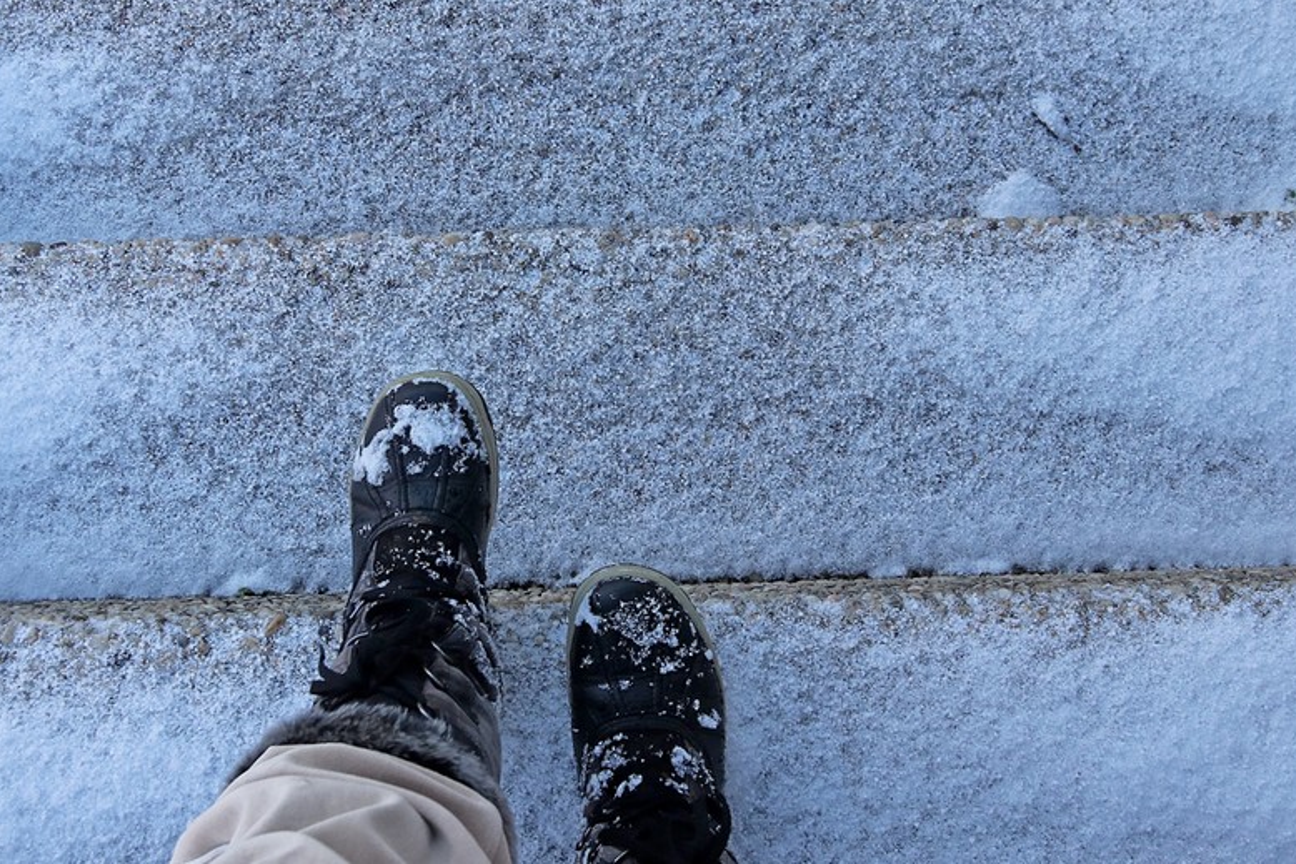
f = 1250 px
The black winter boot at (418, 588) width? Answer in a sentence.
To fit around the black winter boot at (418, 588), the fingers should spread 93 mm.
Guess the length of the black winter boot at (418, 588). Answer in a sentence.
Judging from the image, the black winter boot at (418, 588) is about 273 mm long.
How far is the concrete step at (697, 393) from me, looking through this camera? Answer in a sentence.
Relative to the camera, the concrete step at (697, 393) sits at a depth of 946 mm.
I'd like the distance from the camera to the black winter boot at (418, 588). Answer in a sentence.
The black winter boot at (418, 588) sits 871 mm from the camera.
